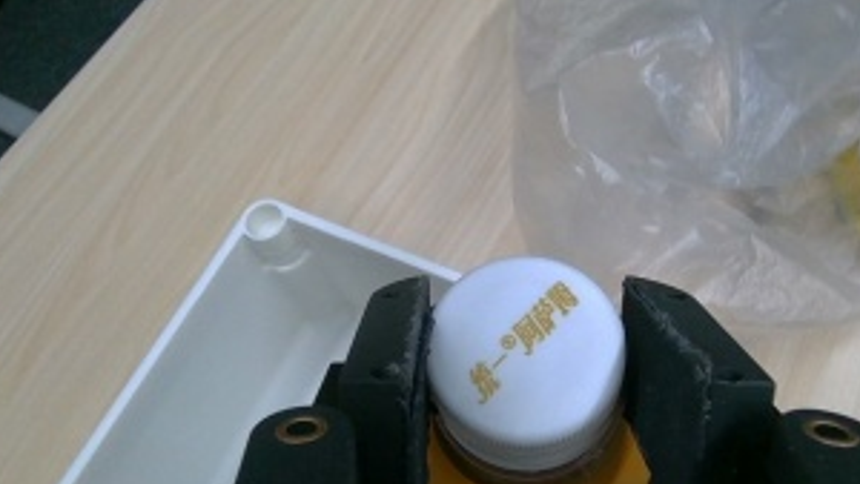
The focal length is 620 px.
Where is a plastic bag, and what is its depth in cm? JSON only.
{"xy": [801, 104], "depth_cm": 20.9}
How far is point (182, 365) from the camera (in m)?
0.247
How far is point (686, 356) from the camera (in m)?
0.080
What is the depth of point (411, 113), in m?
0.369
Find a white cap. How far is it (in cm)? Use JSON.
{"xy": [526, 365], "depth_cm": 9.1}
